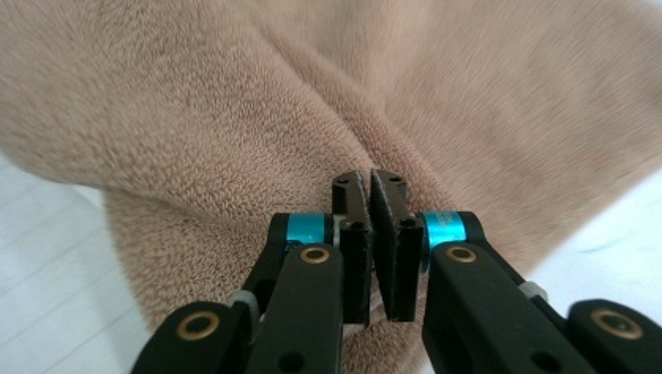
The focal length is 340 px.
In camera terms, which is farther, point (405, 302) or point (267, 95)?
point (267, 95)

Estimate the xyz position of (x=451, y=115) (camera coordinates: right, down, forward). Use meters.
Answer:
(0.055, -0.033, 0.158)

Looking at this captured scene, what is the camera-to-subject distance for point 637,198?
142 mm

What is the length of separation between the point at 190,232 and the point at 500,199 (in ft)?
0.39

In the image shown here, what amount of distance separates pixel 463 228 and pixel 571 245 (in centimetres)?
8.5

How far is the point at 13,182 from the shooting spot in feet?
0.52

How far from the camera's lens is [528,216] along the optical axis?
14.1 cm

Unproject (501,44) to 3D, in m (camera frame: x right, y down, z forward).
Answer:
(0.085, -0.071, 0.171)

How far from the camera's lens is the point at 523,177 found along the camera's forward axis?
147mm

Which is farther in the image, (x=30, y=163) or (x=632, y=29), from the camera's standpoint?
(x=632, y=29)

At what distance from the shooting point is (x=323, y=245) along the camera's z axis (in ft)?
0.25

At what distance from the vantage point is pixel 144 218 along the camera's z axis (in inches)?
4.85

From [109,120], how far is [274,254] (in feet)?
0.34

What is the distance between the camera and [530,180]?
0.15 meters

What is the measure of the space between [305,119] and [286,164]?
2.0cm

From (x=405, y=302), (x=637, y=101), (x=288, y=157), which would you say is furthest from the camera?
(x=637, y=101)

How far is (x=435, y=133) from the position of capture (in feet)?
0.50

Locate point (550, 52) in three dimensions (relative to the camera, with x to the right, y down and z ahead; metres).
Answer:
(0.108, -0.066, 0.169)

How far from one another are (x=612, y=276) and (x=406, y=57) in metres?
0.12

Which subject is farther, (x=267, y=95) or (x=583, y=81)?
(x=583, y=81)

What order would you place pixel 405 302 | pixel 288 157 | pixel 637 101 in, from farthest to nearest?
pixel 637 101
pixel 288 157
pixel 405 302

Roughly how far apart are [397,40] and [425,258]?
0.12m

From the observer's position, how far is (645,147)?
14.9cm
